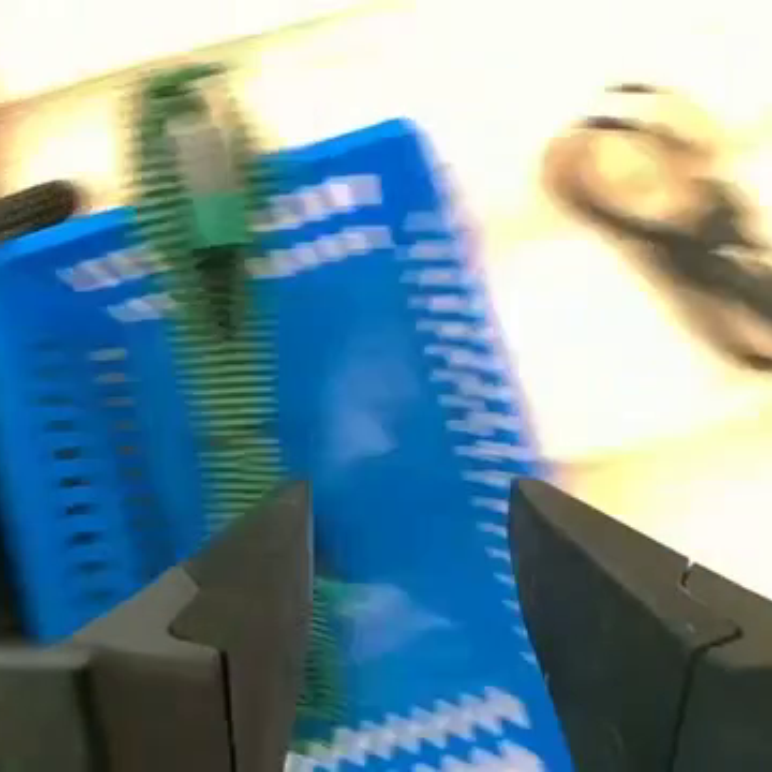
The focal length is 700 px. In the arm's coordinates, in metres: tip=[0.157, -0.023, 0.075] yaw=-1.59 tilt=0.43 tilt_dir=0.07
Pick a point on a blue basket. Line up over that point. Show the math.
Blue basket: at (369, 408)
Where the gripper would land: (401, 484)
Gap right in the picture ≈ -0.009 m
Gap up in the picture ≈ 0.022 m
Picture right, in the arm's axes = (cos(yaw), sin(yaw)) = (cos(-1.59), sin(-1.59)) = (-0.019, -1.000)
Picture up, in the arm's axes = (-sin(yaw), cos(yaw)) = (1.000, -0.019)
Move = gap right × picture right + gap up × picture up = -0.009 × (-0.019, -1.000) + 0.022 × (1.000, -0.019) = (0.022, 0.009) m
Goal = tip + move = (0.157, -0.023) + (0.022, 0.009) = (0.179, -0.014) m
Length of the move = √(0.022² + 0.009²) = 0.024 m
Lined up before moving (within 0.02 m)? 0.024 ≥ 0.02, so no
